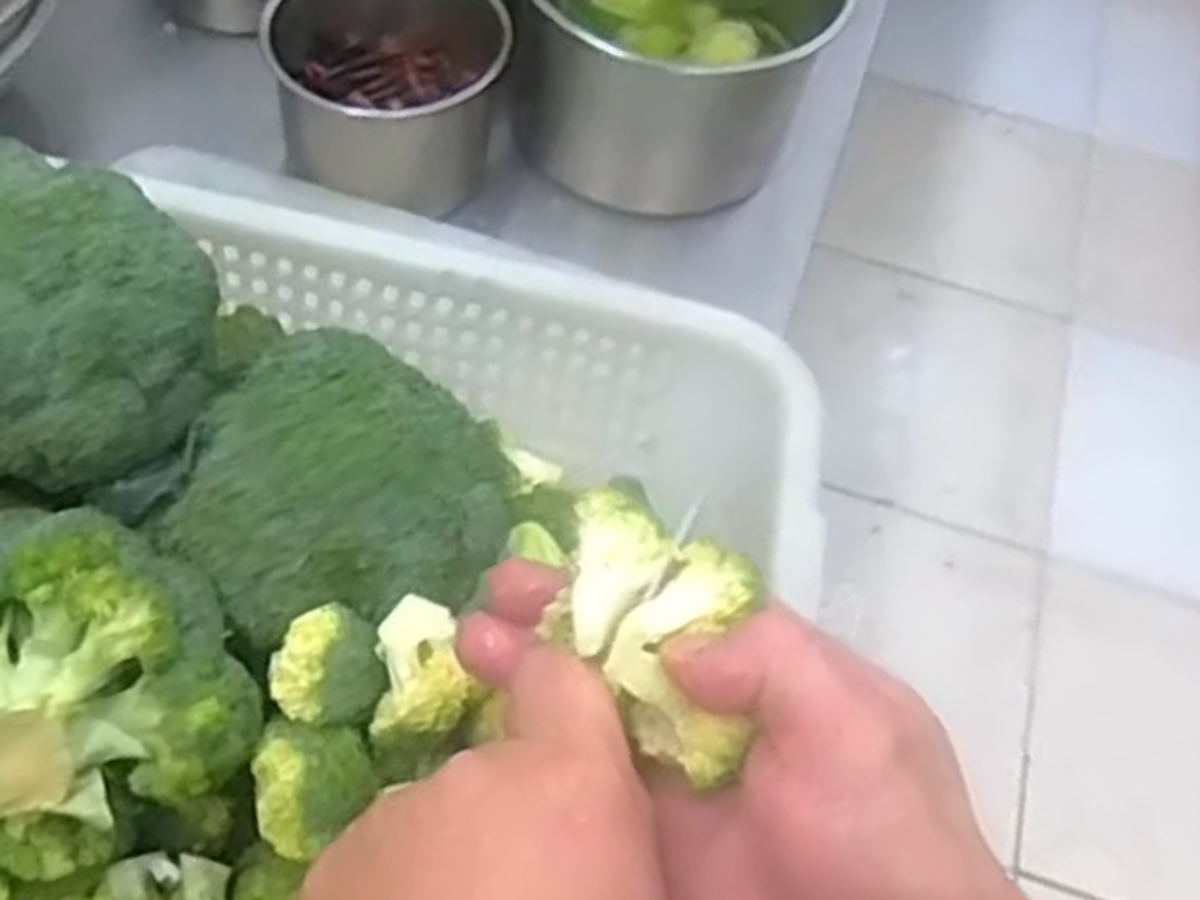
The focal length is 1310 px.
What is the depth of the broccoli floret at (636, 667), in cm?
33.8
